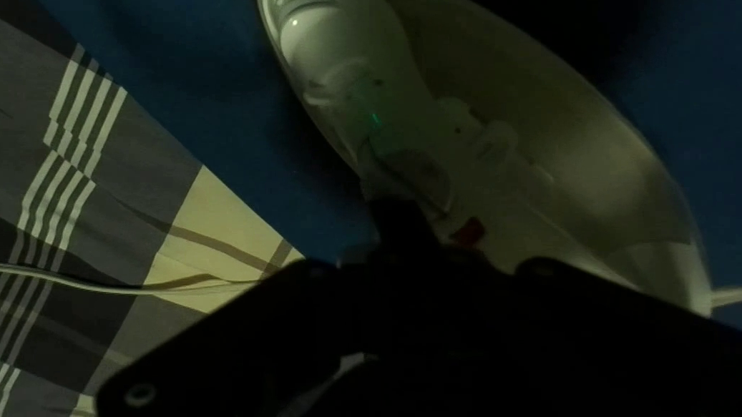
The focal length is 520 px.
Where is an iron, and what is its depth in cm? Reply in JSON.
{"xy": [315, 43], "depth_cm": 20.1}
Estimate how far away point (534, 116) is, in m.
0.238
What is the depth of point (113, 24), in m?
0.292
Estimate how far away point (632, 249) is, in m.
0.233
